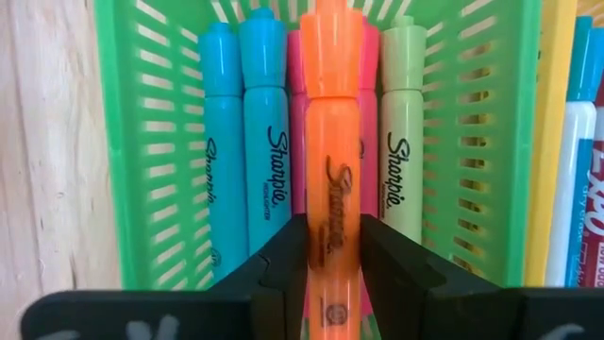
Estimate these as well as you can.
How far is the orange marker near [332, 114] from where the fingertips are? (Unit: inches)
About 1.7 in.
